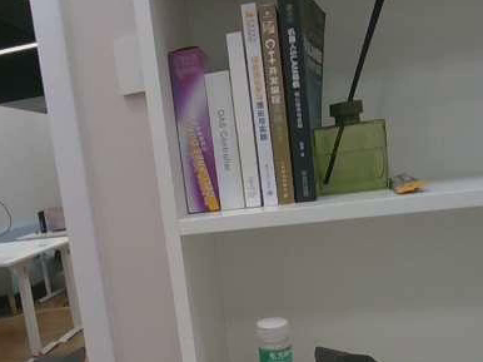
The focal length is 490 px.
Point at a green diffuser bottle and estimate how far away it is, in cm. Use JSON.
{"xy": [362, 155], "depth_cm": 63.3}
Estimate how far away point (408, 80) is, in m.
0.718
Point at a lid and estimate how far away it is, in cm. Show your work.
Position in the image: (272, 330)
Opposite edges: (257, 330), (288, 330)
Span in pixels = 288 − 257 = 31 px
Actual span ≈ 3.9 cm
Depth = focal length × actual span / span in pixels = 490 × 3.9 / 31 = 61.6 cm
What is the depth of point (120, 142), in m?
0.840
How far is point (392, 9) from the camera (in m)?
0.706
